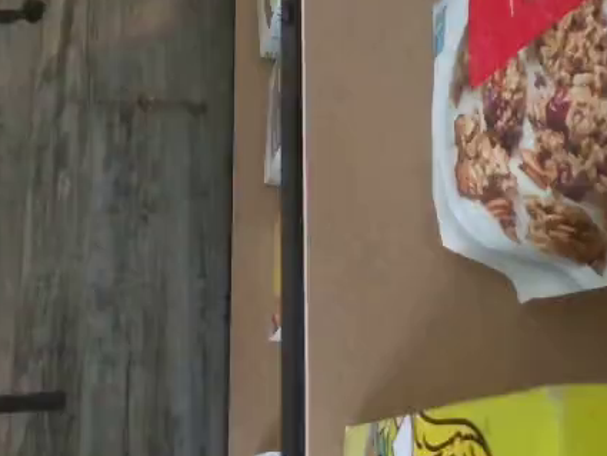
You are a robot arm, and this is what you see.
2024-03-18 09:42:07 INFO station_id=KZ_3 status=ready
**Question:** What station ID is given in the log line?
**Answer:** The station ID is KZ_3.

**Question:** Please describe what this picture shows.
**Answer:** Packaged items rest on tan surfaces beside a dark vertical bar, with a grey wood-grain surface on the left.

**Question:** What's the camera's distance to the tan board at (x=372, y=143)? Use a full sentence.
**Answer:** The estimated depth of the tan board at (x=372, y=143) from the camera is 304 mm.

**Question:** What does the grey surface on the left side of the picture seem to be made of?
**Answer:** It seems to be made of wood or a wood-look material.

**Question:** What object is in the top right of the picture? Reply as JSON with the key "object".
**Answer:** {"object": "a white food bag with a picture of nutty clusters on it"}

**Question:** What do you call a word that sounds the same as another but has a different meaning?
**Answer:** It is called a homophone.

